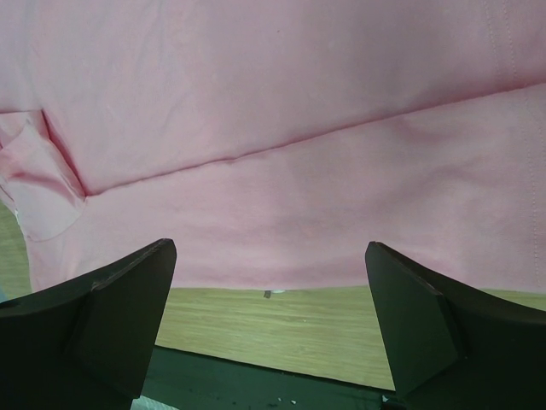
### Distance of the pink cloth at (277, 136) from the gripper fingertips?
0.106 metres

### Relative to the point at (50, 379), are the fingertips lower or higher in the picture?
higher

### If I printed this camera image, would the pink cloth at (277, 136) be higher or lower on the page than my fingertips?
higher

